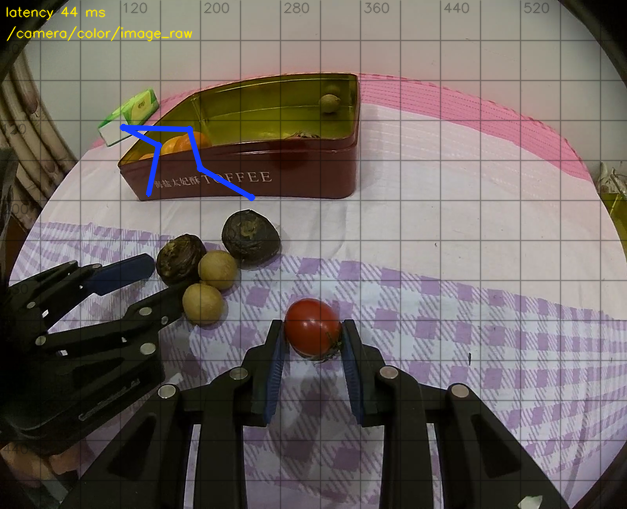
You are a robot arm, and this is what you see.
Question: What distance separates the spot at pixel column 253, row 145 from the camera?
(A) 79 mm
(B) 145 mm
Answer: B

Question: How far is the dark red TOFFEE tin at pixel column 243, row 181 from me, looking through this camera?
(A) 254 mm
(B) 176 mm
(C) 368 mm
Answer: B

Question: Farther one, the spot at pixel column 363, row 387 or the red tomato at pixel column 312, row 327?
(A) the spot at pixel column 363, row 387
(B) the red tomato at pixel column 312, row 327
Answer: B

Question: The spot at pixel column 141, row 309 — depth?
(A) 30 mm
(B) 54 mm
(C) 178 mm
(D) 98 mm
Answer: D

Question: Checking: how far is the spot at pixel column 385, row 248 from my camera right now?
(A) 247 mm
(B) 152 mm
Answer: B

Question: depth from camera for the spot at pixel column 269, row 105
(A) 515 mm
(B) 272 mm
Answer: B

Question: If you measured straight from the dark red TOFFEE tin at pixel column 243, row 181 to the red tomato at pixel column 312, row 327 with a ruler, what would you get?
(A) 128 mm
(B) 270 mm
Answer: A

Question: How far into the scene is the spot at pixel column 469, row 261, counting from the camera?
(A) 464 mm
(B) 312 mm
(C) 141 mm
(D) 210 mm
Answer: C

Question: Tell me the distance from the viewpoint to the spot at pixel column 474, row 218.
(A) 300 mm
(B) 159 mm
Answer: B

